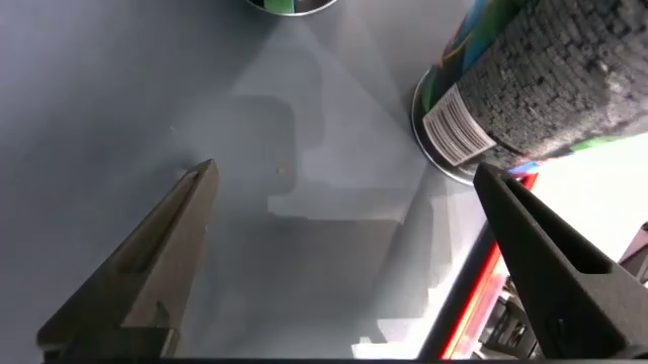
For this image, determine the depth of pixel (4, 190). (Unit: centimeters) Return JSON.
=> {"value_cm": 15.0}
I'd like to know the distance between pixel (156, 53) and pixel (576, 205). (Unit: centimeters) Return JSON.
=> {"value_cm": 20.8}
Depth check: which is nearer the camera, pixel (28, 17) or pixel (217, 343)? Return JSON.
=> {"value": "pixel (217, 343)"}
Distance of pixel (410, 272) from the lens? (Unit: centimeters) Return JSON.
=> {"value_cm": 14.3}
Pixel (576, 205) — depth? (Unit: centimeters) Return JSON.
=> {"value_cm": 14.7}
From where this photo was taken, how far away is pixel (189, 134)? (Unit: centimeters) Return JSON.
=> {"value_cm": 15.3}
What is the direct line distance between pixel (410, 272) and pixel (4, 190)? (Unit: centimeters) Return JSON.
=> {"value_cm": 18.7}
